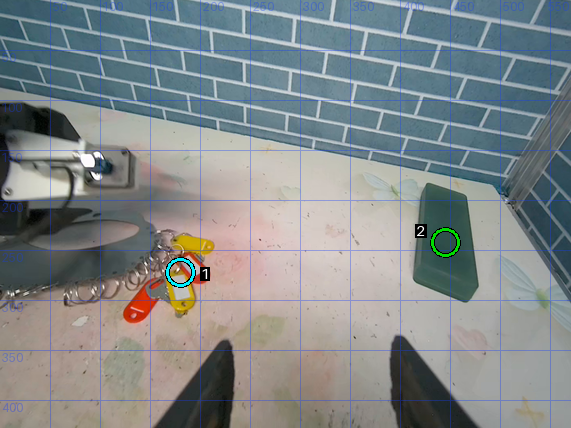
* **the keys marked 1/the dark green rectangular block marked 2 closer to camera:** the keys
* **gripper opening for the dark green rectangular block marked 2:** 8 cm
